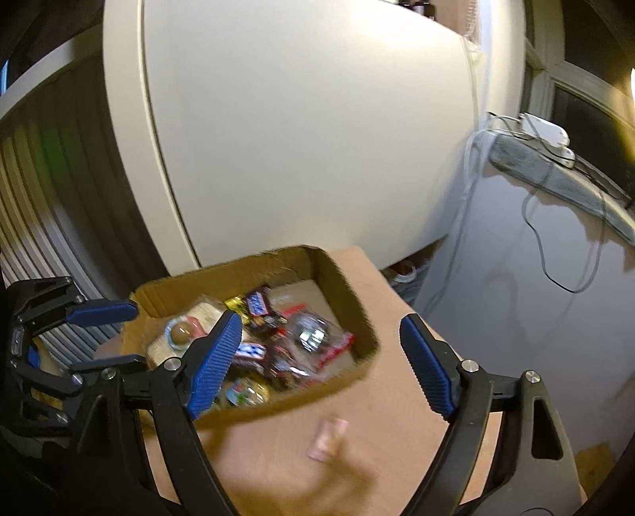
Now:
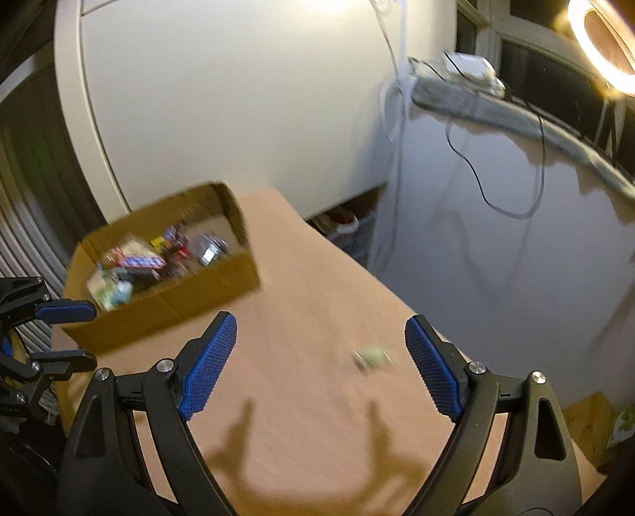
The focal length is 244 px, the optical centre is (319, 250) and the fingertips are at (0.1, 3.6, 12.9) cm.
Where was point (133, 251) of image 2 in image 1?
[210, 319]
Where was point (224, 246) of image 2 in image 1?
[329, 329]
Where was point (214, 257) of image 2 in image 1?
[320, 344]
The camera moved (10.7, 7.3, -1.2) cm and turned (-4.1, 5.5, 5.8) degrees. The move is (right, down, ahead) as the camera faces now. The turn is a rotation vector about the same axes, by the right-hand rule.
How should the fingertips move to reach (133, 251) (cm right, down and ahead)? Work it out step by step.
In image 1: (210, 319)
Lens distortion: too large to triangulate
Depth ≈ 24.6 cm
Right of the camera ≈ -23.7 cm
Down from the camera ≈ 0.2 cm
Offset = (right, down, depth) − fingertips = (-23.7, 0.2, 24.6) − (0.1, 3.6, 12.9) = (-23.8, -3.4, 11.7) cm
Would the fingertips close on that exact spot? no
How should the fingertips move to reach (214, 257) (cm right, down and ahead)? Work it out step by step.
In image 1: (320, 344)
Lens distortion: too large to triangulate
Depth ≈ 26.0 cm
Right of the camera ≈ -12.0 cm
Down from the camera ≈ 0.9 cm
Offset = (right, down, depth) − fingertips = (-12.0, 0.9, 26.0) − (0.1, 3.6, 12.9) = (-12.1, -2.7, 13.1) cm
Would the fingertips close on that exact spot? no
